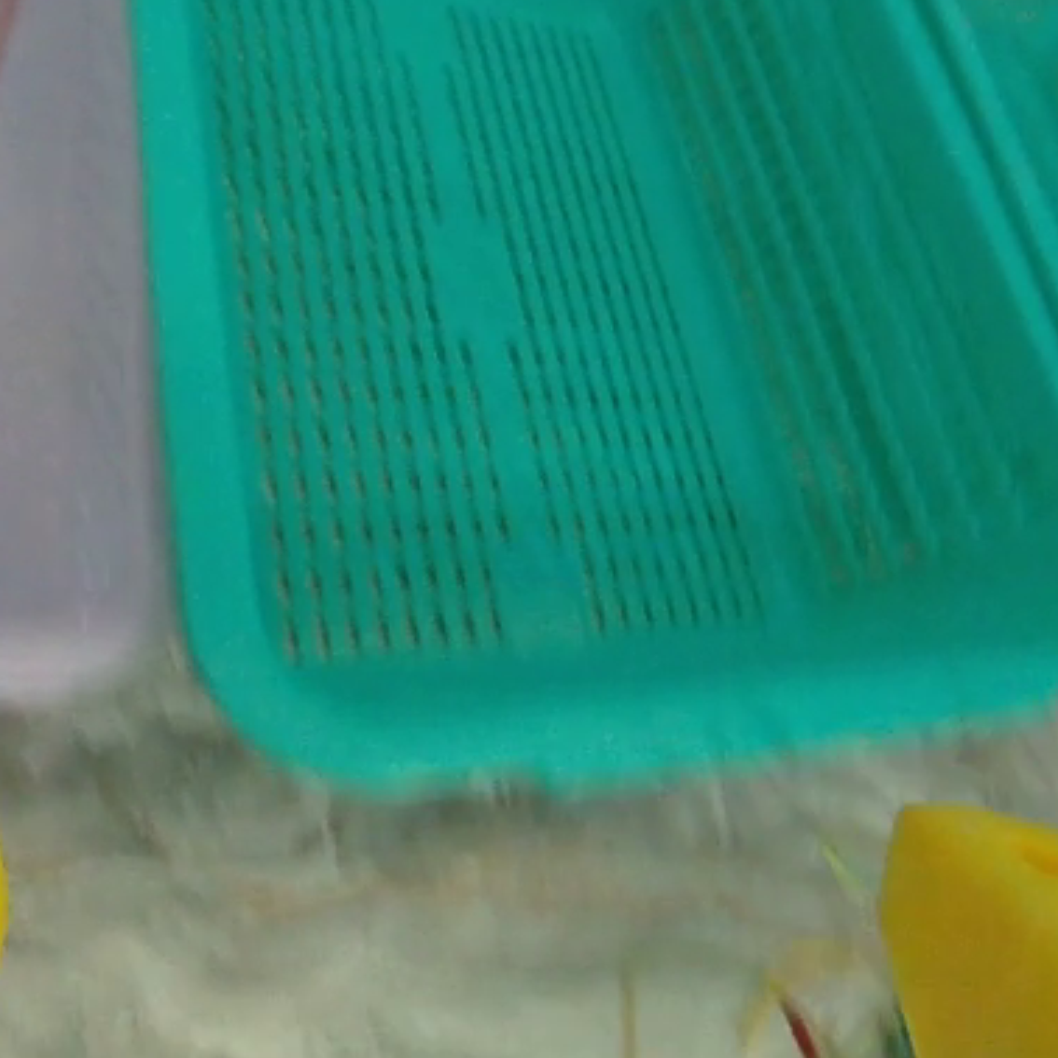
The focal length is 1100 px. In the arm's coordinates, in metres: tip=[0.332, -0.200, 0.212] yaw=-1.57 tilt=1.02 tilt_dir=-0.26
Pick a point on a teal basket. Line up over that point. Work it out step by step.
Teal basket: at (631, 432)
Going straight down, the gripper lands at: (107, 997)
Offset right in the image ≈ 0.148 m
Offset up in the image ≈ 0.179 m
Image right, in the arm's axes = (cos(yaw), sin(yaw)) = (cos(-1.57), sin(-1.57)) = (0.001, -1.000)
Image up, in the arm's axes = (-sin(yaw), cos(yaw)) = (1.000, 0.001)
Move = offset right × image right + offset up × image up = 0.148 × (0.001, -1.000) + 0.179 × (1.000, 0.001) = (0.179, -0.148) m
New position = tip + move = (0.332, -0.200) + (0.179, -0.148) = (0.511, -0.348) m
Distance to move = √(0.179² + (-0.148)²) = 0.232 m
Lined up to begin with (within 0.02 m)? 0.232 ≥ 0.02, so no
